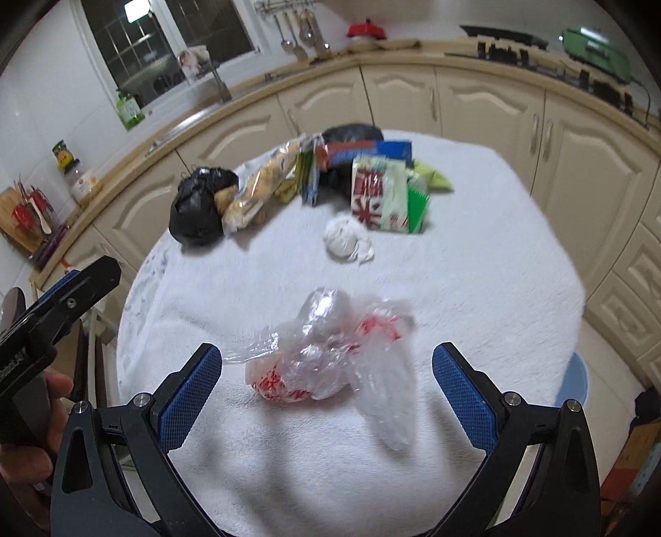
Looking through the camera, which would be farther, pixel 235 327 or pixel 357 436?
pixel 235 327

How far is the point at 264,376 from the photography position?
0.133 m

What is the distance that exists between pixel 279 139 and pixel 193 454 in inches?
39.80

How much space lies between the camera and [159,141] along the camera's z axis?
2.823 ft

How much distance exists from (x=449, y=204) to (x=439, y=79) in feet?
2.514

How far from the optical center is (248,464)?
137mm

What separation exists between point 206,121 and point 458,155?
821mm

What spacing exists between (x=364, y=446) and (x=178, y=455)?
0.158m

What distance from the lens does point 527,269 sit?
16.1 cm

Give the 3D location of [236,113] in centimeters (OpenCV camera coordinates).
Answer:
(-31.7, -57.0, 75.6)

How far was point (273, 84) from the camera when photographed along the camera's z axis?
75.4 centimetres

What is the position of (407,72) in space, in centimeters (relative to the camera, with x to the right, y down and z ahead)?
(31.3, -75.4, 71.1)

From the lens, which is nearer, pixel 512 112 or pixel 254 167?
pixel 254 167

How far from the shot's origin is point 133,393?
7.80 inches

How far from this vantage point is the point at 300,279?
231 mm

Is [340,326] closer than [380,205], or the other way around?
[340,326]

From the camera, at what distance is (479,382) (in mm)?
73
